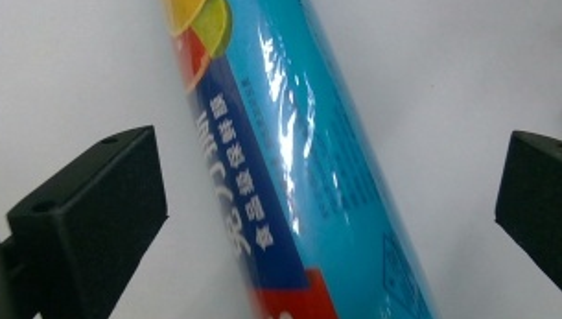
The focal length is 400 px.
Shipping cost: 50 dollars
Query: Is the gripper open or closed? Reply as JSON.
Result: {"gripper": "open"}
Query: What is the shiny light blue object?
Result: It is a cylindrical package in glossy plastic wrapping with printed labels.
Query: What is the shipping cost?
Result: 50 dollars
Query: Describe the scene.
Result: A shiny, plastic-wrapped cylindrical package lies diagonally on a plain white surface. It is mostly light blue, with a dark blue band of white lettering, red areas and fruit-slice pictures. Two black gripper fingers are visible at the left and right edges.
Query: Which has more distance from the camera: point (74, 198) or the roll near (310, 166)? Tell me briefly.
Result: The roll near (310, 166) is farther.
